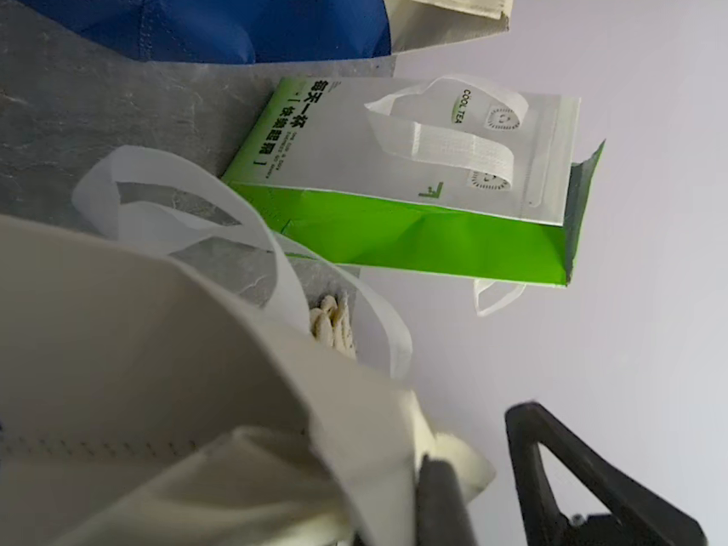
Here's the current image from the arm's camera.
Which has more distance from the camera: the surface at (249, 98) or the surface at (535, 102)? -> surface at (249, 98)
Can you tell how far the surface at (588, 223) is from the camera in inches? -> 29.2
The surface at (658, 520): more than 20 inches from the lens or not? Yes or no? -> no
